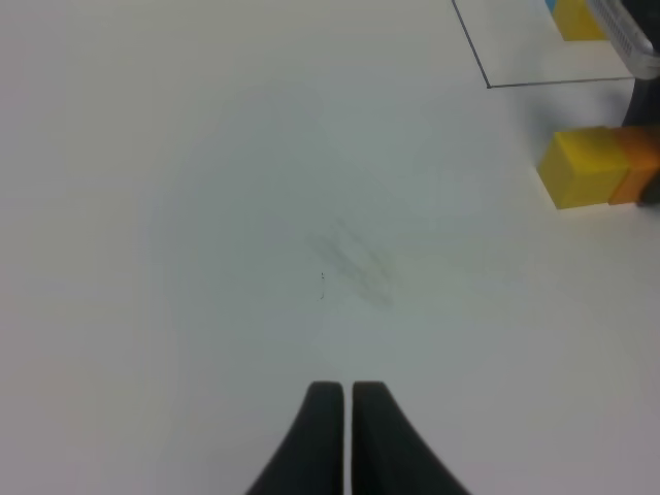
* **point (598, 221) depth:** 397 mm
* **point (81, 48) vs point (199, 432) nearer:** Point (199, 432)
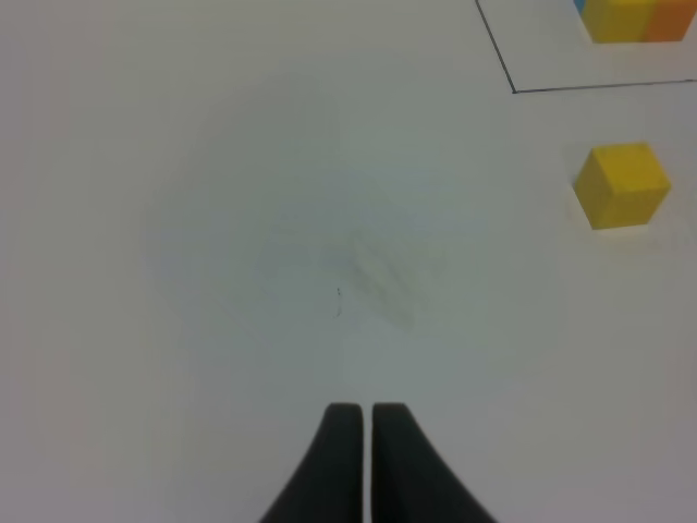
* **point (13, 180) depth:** 396 mm
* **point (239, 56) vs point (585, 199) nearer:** Point (585, 199)
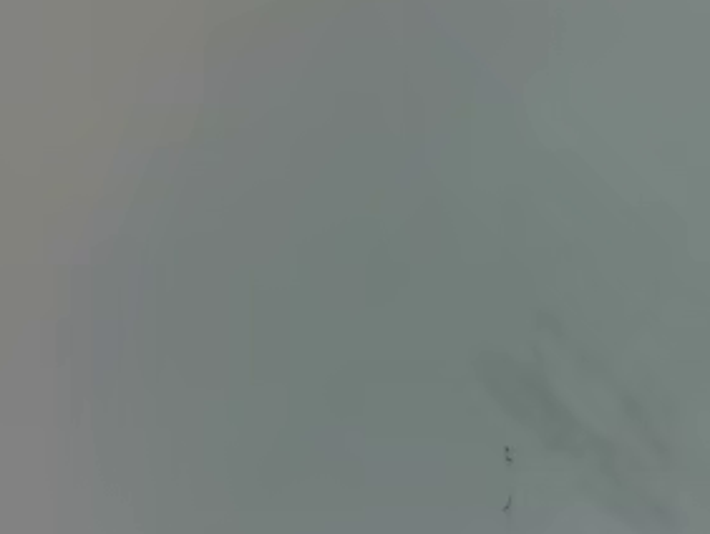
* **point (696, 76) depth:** 435 mm
